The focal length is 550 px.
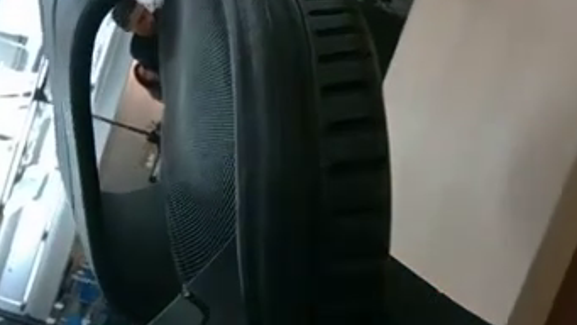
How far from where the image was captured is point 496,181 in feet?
0.694

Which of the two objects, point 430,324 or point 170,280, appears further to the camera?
point 170,280

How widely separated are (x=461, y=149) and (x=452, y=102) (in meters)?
0.031

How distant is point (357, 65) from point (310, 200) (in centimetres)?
2.1

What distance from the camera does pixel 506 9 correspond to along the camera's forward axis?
0.245m

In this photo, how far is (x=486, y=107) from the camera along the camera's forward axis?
23.6 centimetres

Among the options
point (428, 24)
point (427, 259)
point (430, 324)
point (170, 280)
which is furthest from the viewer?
point (428, 24)

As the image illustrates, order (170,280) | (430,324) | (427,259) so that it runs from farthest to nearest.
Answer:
(427,259), (170,280), (430,324)

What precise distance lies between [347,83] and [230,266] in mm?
32

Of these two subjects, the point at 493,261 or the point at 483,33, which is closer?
the point at 493,261

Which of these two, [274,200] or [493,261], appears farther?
[493,261]

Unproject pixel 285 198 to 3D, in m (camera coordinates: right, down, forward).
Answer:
(-0.001, 0.005, 0.074)

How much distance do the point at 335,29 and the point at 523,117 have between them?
0.150 meters

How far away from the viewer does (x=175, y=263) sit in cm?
15.9

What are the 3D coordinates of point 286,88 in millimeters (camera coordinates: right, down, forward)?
(0, -10, 76)

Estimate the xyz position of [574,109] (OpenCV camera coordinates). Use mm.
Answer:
(92, -17, 185)

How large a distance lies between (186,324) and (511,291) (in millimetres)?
148

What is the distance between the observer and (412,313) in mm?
71

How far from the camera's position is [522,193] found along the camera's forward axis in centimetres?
19.6

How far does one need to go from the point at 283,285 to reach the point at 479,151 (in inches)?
6.90

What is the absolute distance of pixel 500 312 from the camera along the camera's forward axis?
18.7 centimetres

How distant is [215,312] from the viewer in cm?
6.9

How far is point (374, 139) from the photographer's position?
0.076 meters
